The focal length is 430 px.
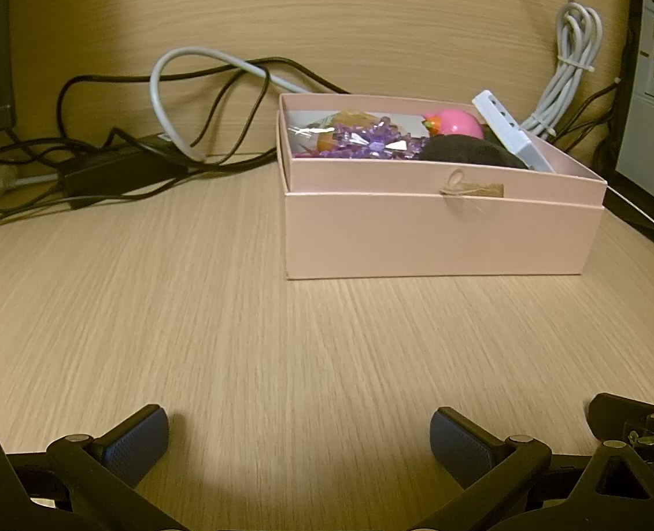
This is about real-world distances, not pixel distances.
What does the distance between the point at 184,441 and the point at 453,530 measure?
0.391 feet

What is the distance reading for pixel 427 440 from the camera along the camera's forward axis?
6.15 inches

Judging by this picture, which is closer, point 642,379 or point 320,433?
point 320,433

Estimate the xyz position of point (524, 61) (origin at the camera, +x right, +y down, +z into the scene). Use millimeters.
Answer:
(208, -219, 394)

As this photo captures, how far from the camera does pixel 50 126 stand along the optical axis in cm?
37.1

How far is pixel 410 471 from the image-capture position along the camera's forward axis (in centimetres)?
14.4

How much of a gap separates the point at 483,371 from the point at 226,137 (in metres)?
0.33

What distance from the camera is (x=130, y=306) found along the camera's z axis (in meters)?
0.22

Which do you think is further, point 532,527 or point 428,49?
point 428,49

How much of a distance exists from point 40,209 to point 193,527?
0.32m

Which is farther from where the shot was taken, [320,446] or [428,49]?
[428,49]

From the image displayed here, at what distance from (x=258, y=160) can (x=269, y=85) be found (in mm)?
75

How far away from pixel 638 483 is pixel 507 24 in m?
0.44

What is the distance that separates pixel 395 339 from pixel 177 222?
18.1cm

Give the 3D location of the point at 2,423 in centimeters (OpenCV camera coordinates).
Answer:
(-14.2, 6.5, 14.4)

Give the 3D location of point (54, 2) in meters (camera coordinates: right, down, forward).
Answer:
(-0.253, -0.267, 0.307)

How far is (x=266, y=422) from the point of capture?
161 mm

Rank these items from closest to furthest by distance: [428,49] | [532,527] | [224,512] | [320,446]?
[532,527] < [224,512] < [320,446] < [428,49]

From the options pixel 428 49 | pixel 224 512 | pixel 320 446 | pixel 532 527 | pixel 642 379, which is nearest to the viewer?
pixel 532 527

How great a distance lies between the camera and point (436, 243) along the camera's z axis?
0.24 m

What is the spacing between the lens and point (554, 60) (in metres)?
0.39

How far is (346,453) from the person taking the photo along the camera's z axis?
150mm

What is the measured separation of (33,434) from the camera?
0.14 meters
